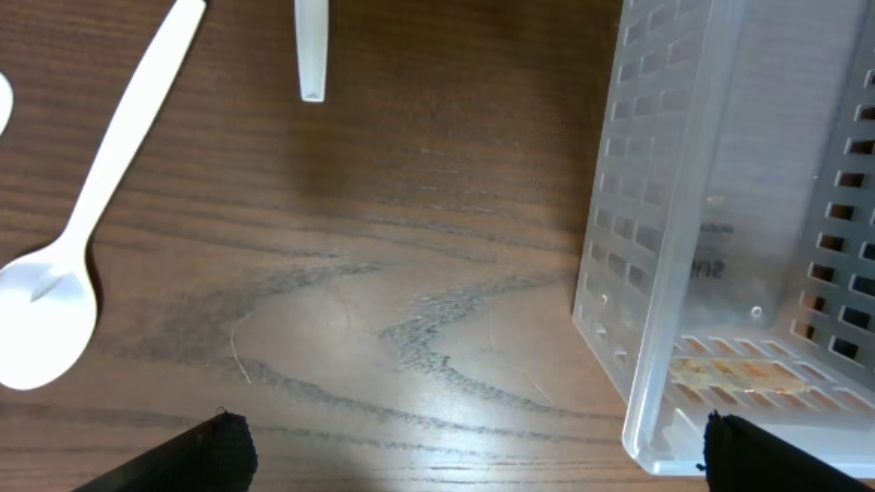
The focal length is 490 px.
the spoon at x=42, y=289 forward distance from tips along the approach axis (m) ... 0.09
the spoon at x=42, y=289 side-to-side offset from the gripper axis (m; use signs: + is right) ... -0.16
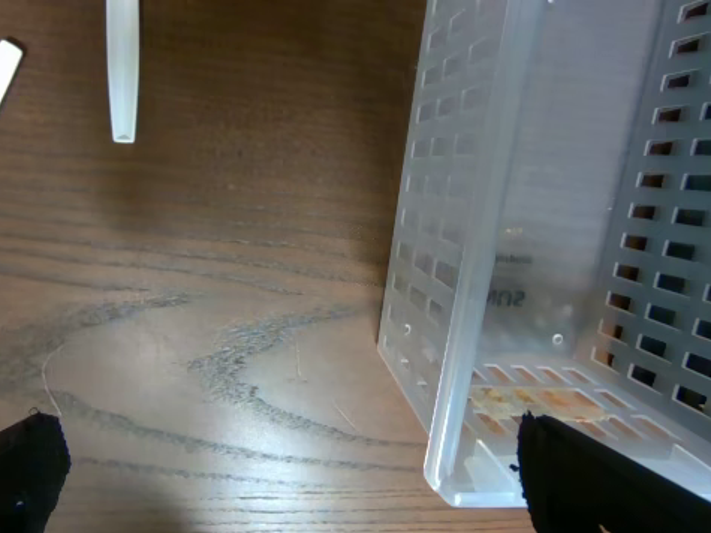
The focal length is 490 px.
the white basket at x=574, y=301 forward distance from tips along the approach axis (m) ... 0.13
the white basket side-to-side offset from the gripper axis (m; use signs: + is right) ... +0.14
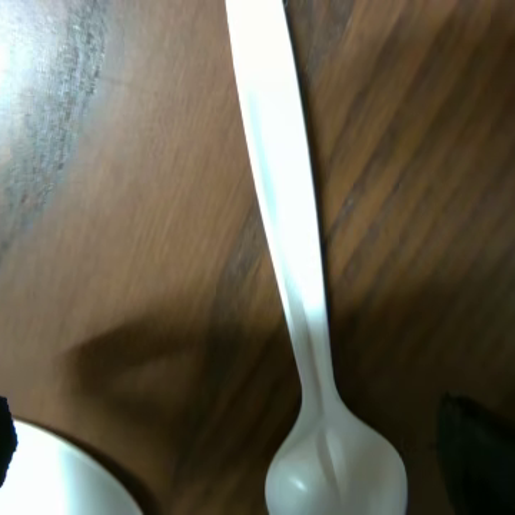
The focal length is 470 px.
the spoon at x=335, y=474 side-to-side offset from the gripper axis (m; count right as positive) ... +0.03
